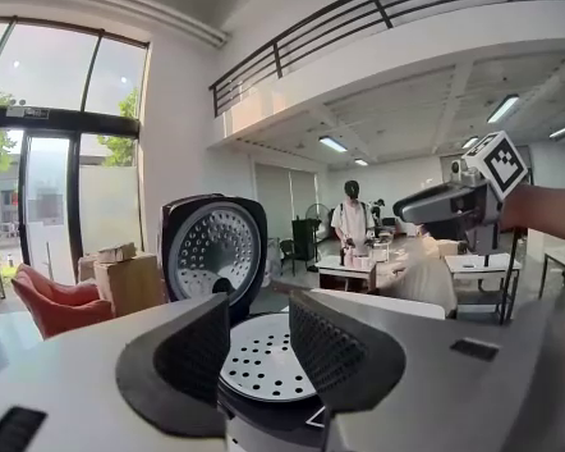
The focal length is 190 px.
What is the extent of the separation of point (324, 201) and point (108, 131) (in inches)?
239.85

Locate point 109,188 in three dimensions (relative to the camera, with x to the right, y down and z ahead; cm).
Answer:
(-249.5, -46.8, 211.1)

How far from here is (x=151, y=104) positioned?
227.9cm

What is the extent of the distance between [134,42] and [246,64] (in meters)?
2.231

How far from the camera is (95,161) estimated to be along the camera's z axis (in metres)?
1.902

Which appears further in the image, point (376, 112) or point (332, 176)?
point (332, 176)

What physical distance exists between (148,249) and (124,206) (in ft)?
2.447

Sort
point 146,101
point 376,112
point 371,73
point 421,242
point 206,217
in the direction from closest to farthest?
point 206,217 < point 371,73 < point 146,101 < point 376,112 < point 421,242

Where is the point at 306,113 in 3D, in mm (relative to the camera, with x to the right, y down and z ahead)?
(417, -1782, 2773)

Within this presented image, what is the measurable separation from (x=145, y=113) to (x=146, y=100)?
0.796 ft

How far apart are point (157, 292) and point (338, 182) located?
6290mm

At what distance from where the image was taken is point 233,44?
278.7cm

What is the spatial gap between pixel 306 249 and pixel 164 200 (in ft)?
11.074

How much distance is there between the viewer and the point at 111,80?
1.839m

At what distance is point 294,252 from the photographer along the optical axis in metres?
4.772

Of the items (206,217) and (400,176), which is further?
(400,176)

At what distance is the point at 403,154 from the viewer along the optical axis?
209.33 inches

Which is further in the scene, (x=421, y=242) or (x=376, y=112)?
(x=421, y=242)

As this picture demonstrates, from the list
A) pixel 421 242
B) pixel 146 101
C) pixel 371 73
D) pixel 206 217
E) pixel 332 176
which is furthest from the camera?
pixel 332 176

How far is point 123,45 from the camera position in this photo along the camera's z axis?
1811 millimetres

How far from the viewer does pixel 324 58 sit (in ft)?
5.706

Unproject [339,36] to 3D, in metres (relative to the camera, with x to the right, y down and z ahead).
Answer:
(0.821, -2.363, 1.760)

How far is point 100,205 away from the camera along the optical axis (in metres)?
2.022
